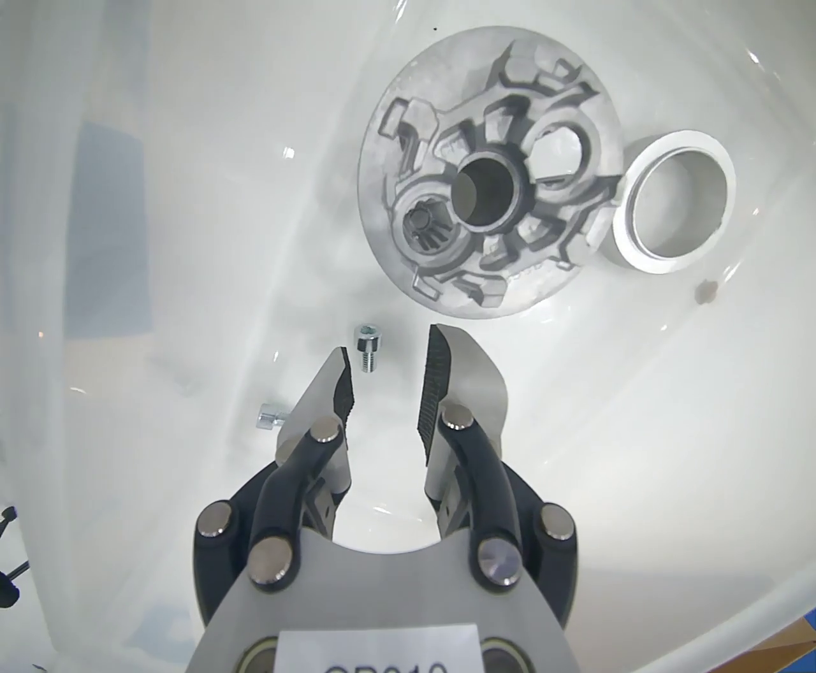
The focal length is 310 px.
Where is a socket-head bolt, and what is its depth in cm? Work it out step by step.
Pixel: (366, 347)
Edge pixels: (368, 324), (368, 373)
Apparent span = 373 - 324 = 49 px
True span ≈ 2.4 cm
Distance from the camera = focal length * true span / apparent span = 310 * 2.4 / 49 = 15.2 cm
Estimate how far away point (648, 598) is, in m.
0.244
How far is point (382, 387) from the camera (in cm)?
15.2
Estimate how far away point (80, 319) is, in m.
0.136
